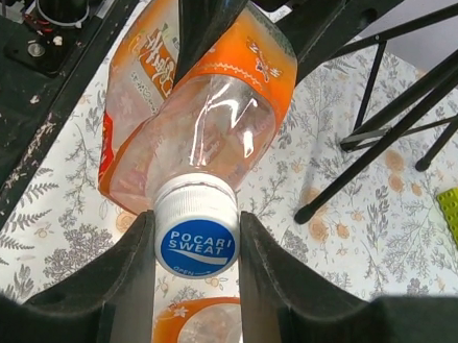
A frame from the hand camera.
> Along the viewing direction, how far away is the white cap near (197, 225)?
13.0 cm
> What's the white cap near (197, 225)'s width?
2.7 cm
